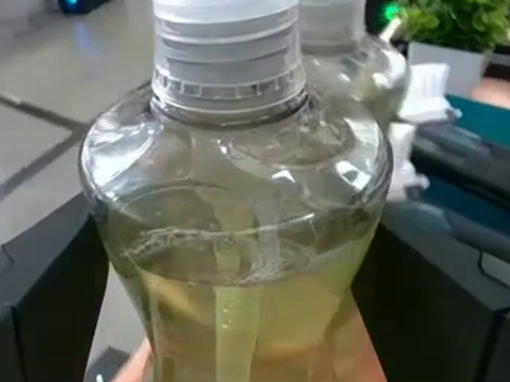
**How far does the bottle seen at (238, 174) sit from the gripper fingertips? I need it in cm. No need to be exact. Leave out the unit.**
3

